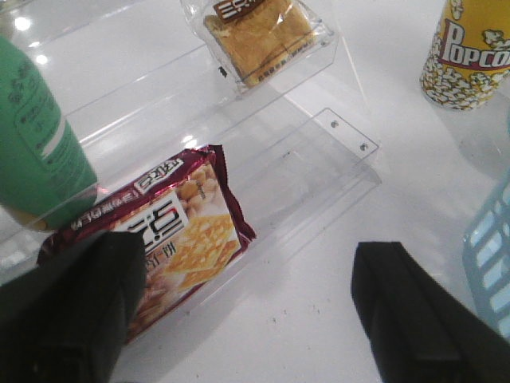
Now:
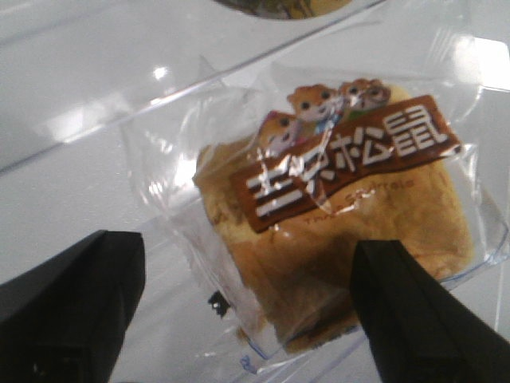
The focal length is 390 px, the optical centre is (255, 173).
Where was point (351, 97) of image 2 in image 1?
out of view
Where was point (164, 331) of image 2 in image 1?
hidden
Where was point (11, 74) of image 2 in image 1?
[104, 63]
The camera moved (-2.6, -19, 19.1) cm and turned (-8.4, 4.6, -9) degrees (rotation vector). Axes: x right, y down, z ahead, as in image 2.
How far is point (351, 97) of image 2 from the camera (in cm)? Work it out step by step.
Match in image 1: out of view, so can't triangulate
Depth by eye: about 14.2 cm
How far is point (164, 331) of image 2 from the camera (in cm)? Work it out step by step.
Match in image 1: hidden, so can't triangulate
Depth by eye: about 24.8 cm
